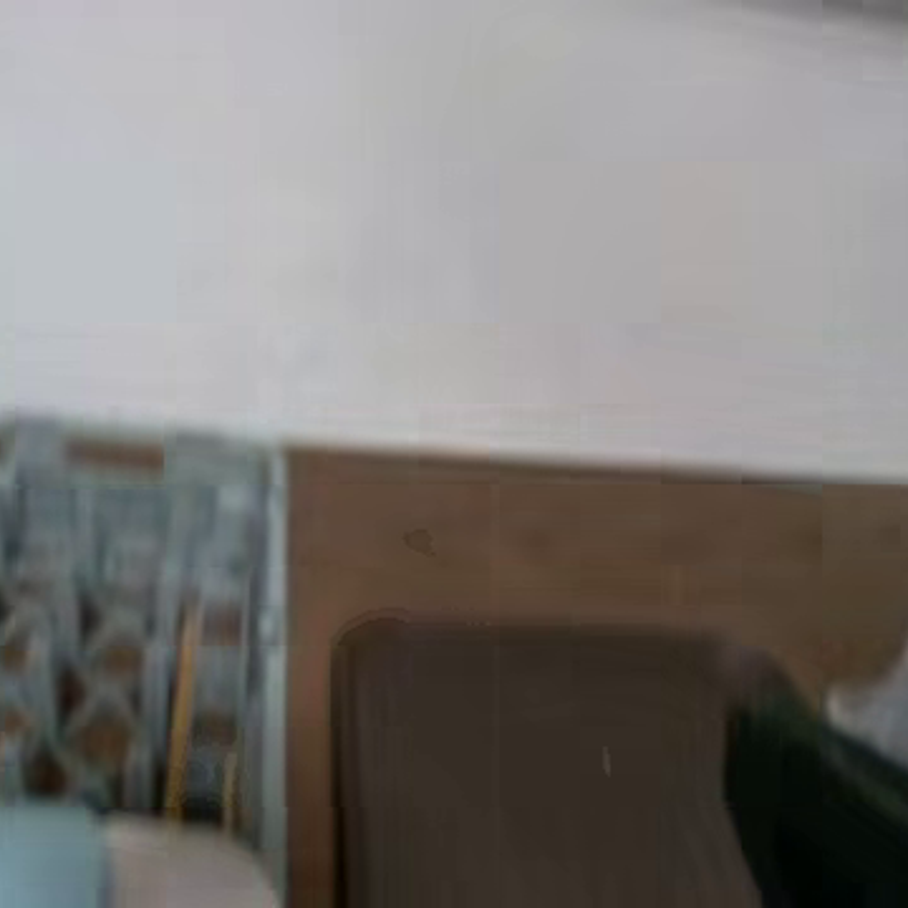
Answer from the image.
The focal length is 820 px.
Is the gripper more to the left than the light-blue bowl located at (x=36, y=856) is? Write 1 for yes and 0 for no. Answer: 0
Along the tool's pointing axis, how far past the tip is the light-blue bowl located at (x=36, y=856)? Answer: 0.111 m
